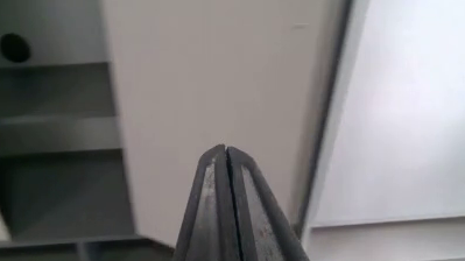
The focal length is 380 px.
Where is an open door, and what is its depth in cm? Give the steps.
Pixel: (209, 77)
Endpoints: (117, 102), (322, 102)
Span in pixels = 322 - 117 = 205 px
True span ≈ 21.2 cm
Depth = focal length · true span / span in pixels = 380 · 21.2 / 205 = 39.3 cm
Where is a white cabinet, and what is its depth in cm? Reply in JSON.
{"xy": [453, 77], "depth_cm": 39.9}
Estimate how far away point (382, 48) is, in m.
0.369
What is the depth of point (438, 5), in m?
0.349
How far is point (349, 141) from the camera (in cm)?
43.5
